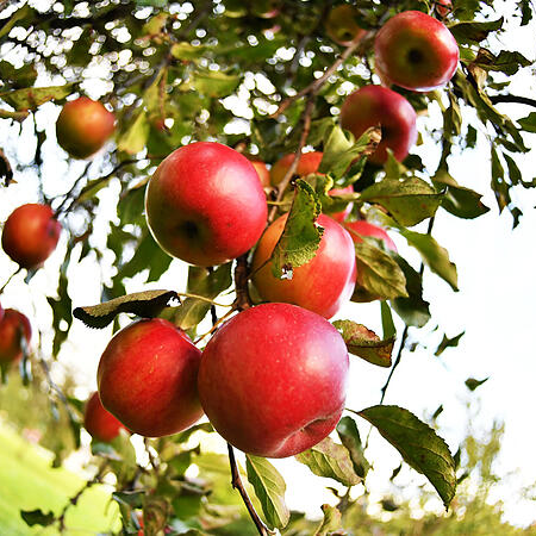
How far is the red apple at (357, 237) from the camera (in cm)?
39.4
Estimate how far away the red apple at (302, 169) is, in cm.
43.7
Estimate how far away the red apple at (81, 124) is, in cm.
60.4
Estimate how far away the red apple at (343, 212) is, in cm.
39.4
